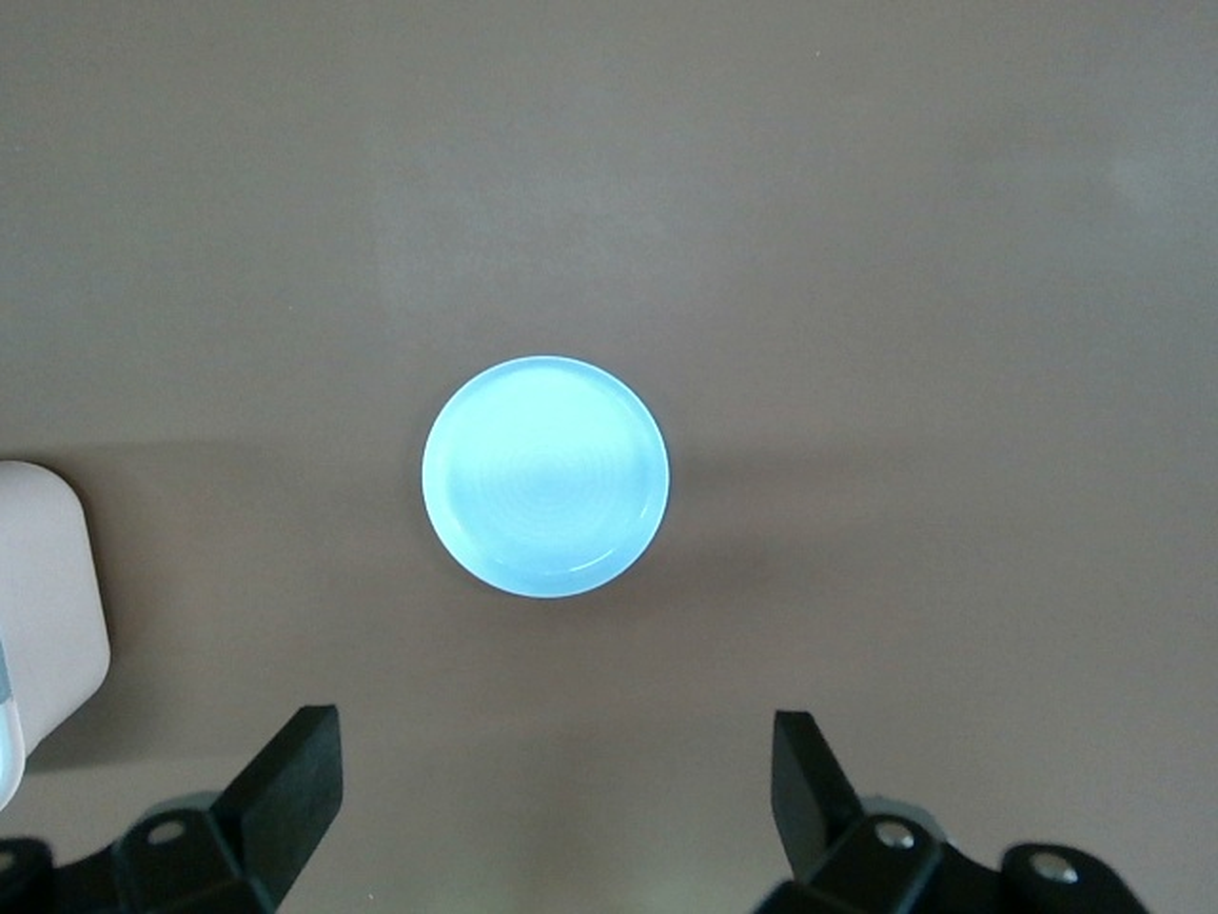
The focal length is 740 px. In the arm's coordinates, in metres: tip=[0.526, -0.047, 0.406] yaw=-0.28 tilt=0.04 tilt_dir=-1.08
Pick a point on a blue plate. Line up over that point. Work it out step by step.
Blue plate: pixel (543, 456)
Spot straight below the gripper: (580, 461)
Offset right in the picture ≈ -0.029 m
Offset up in the picture ≈ 0.005 m
Picture right, in the arm's axes = (cos(yaw), sin(yaw)) = (cos(-0.28), sin(-0.28)) = (0.961, -0.276)
Picture up, in the arm's axes = (-sin(yaw), cos(yaw)) = (0.276, 0.961)
Move = offset right · picture right + offset up · picture up = -0.029 · (0.961, -0.276) + 0.005 · (0.276, 0.961) = (-0.026, 0.013) m
Goal = tip + move = (0.526, -0.047) + (-0.026, 0.013) = (0.500, -0.034) m
Length of the move = √((-0.026)² + 0.013²) = 0.029 m
Lined up to begin with (within 0.02 m)? 0.029 ≥ 0.02, so no
